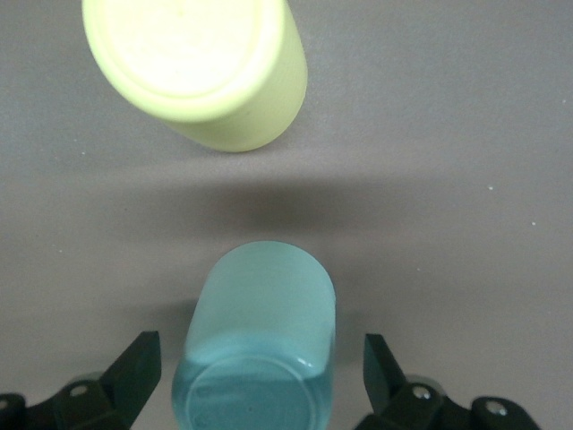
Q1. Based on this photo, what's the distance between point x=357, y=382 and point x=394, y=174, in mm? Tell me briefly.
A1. Roughly 126 millimetres in a straight line.

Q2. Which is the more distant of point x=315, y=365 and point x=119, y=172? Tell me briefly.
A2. Looks like point x=119, y=172.

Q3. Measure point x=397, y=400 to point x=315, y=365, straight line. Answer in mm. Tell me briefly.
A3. Somewhere around 27 millimetres.

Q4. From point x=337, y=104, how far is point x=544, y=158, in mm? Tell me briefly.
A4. 113 millimetres or so.

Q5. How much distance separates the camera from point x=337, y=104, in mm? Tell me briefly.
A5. About 178 millimetres.

